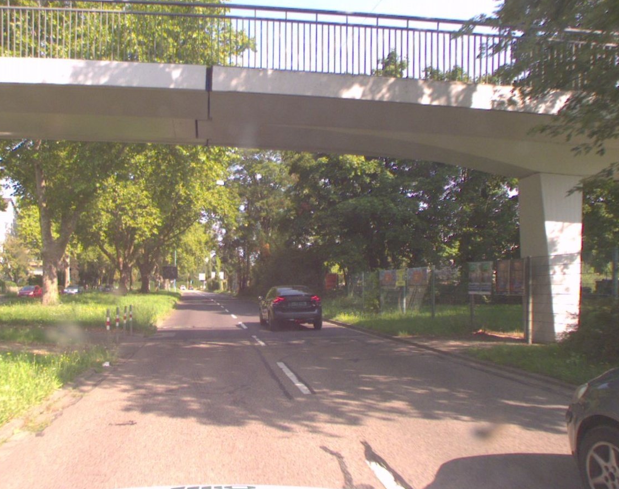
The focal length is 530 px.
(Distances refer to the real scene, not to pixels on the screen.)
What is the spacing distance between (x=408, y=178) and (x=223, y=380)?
21.0 m

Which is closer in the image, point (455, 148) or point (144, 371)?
point (144, 371)

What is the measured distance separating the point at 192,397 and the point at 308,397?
1567 mm

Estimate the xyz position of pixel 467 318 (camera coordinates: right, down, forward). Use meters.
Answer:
(4.20, 2.08, 15.83)

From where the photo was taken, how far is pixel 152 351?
12103 mm

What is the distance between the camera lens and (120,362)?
1016cm

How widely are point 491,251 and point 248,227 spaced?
29.3 meters

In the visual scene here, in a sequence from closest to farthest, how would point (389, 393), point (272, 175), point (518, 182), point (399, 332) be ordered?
1. point (389, 393)
2. point (518, 182)
3. point (399, 332)
4. point (272, 175)

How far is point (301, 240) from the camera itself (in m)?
30.6

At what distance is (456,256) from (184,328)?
16.8m

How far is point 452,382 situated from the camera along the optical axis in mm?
8385

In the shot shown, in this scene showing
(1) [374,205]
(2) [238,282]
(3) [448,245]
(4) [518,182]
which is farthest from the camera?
(2) [238,282]

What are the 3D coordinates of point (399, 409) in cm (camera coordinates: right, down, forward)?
(102, 196, 658)

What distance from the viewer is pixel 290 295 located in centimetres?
1744

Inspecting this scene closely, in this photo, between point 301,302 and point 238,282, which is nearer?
point 301,302

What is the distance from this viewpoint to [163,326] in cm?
1983

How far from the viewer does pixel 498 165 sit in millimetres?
13550

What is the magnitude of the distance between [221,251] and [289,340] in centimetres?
5741

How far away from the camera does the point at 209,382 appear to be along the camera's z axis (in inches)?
319

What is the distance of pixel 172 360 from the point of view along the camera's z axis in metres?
10.7

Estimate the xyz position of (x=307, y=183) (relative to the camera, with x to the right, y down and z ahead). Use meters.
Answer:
(-0.35, -3.17, 29.59)

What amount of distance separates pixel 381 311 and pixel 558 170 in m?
10.7

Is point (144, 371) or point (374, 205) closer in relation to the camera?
point (144, 371)
